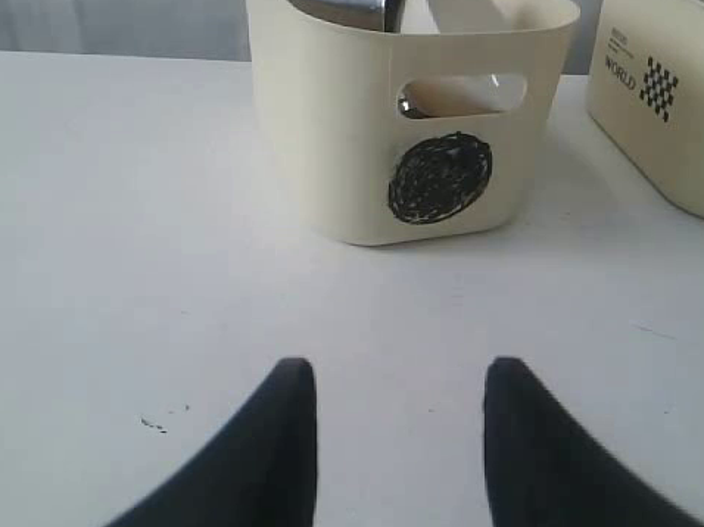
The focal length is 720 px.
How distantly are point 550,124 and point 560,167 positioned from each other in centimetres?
8.1

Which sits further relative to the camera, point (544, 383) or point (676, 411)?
point (676, 411)

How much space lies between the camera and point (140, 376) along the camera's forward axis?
0.355 meters

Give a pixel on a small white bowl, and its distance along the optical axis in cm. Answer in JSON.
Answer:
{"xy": [455, 3], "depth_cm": 41.7}

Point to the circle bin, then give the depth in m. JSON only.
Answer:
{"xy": [408, 87], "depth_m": 0.406}

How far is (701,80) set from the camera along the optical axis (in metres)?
0.464

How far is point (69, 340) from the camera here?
0.372 meters

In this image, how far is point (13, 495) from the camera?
0.300 metres

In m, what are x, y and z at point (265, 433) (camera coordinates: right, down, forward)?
(-0.012, 0.023, 0.103)

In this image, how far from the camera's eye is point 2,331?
1.228ft

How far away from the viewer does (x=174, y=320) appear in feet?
1.274

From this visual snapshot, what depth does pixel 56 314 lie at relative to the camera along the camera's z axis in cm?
38.7

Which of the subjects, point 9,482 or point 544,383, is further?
point 9,482

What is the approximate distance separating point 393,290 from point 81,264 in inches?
7.01

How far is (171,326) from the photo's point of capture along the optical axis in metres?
0.385

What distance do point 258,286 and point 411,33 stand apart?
0.546 ft

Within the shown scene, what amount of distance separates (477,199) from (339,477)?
0.664 ft

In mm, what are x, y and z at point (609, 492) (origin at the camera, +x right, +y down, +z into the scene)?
(27, 24, 78)

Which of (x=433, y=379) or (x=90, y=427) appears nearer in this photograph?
(x=90, y=427)
